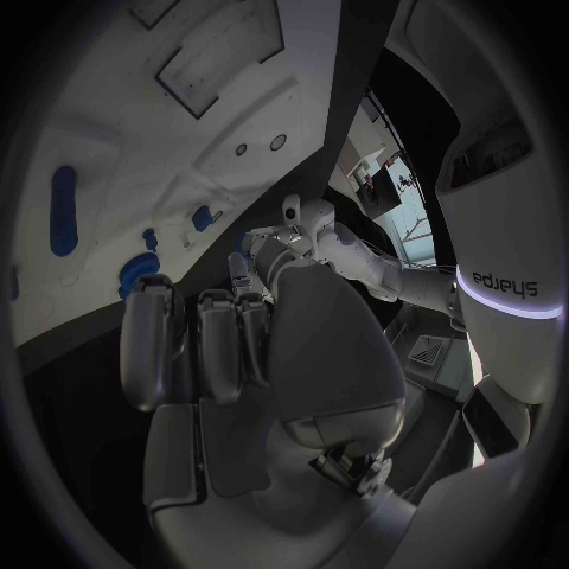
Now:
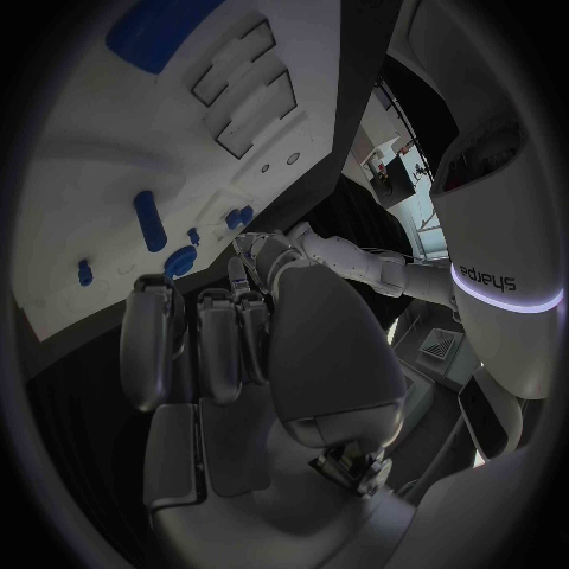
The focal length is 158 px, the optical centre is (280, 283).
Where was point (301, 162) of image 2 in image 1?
[288, 152]
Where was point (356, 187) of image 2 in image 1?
[342, 198]
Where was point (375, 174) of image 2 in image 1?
[361, 185]
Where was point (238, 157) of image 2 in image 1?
[197, 115]
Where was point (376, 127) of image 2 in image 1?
[362, 139]
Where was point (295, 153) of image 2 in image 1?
[281, 135]
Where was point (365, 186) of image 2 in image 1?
[351, 197]
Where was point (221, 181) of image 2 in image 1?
[180, 163]
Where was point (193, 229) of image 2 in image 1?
[150, 230]
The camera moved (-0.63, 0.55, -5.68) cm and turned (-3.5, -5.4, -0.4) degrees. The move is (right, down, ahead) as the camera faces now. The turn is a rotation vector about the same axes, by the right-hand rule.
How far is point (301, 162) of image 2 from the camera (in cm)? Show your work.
Match in image 1: (288, 152)
Lens distortion: too large to triangulate
Depth by eye ≈ 24.6 cm
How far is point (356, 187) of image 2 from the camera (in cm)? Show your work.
Match in image 1: (342, 198)
Lens distortion: too large to triangulate
Depth by eye ≈ 130.1 cm
